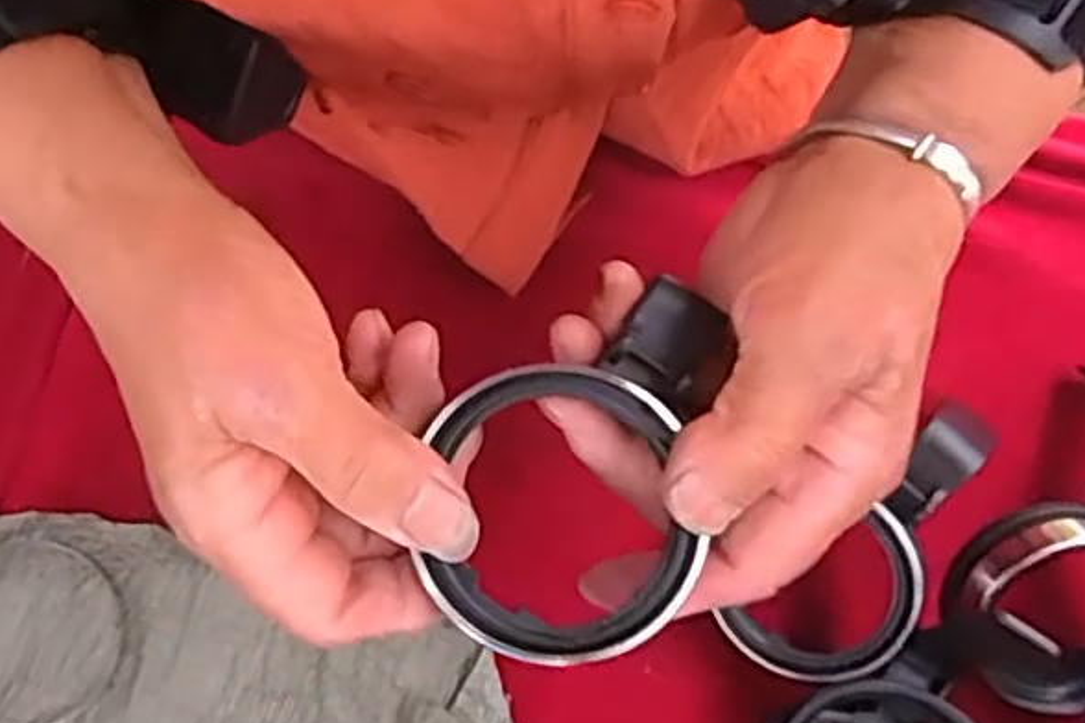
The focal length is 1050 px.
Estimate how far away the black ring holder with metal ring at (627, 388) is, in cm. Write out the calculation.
Endpoints: (647, 283), (647, 642)
True span ≈ 8.8 cm
Span in the image = 642 − 283 = 359 px
Distance = focal length × true span ÷ span in the image = 1050 × 8.8 ÷ 359 = 25.7 cm
